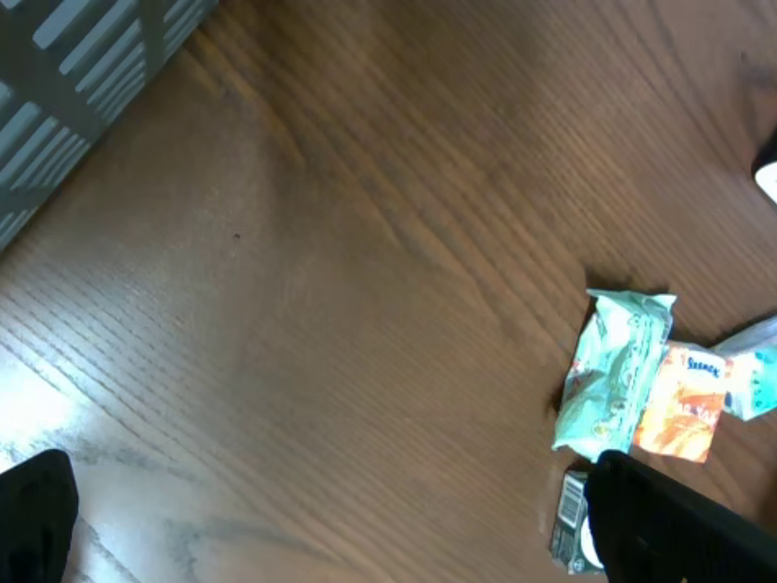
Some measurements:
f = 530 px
Is the orange packet located at <688, 394> at a distance of less than 580 mm from the tips of the gripper fingers?
A. No B. Yes
B
Is the teal packet located at <622, 342> at a distance of less than 400 mm from the tips of the gripper fingers?
A. Yes B. No
A
